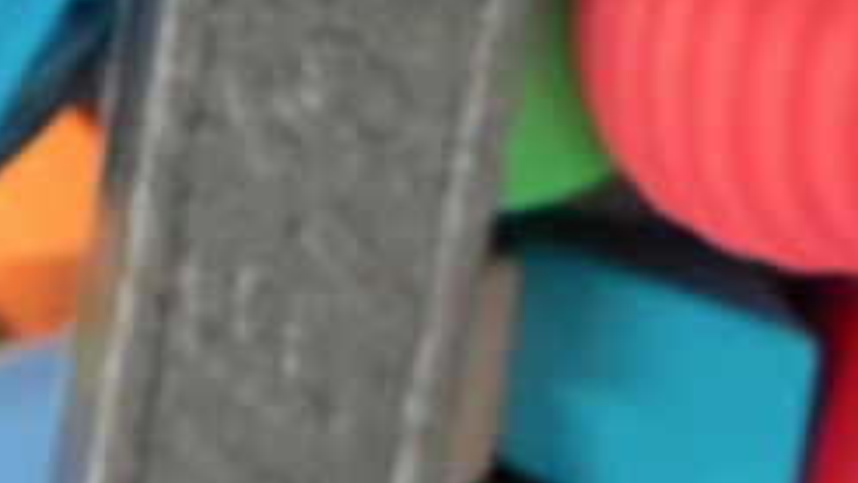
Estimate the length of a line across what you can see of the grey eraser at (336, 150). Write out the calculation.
Real size ≈ 5.5 cm
Endpoints: (106, 111), (499, 179)
Size in the image = √((499 - 106)² + (179 - 111)²) = 399 px
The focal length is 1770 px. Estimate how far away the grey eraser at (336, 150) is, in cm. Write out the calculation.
Depth = focal length × real size / size in the image = 1770 × 5.5 / 399 = 24.4 cm
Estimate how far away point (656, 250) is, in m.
0.327
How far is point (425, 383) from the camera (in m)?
0.247
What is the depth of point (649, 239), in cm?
33.1
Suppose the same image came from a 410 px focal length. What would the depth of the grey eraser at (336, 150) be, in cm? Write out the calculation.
Depth = focal length × real size / size in the image = 410 × 5.5 / 399 = 5.7 cm
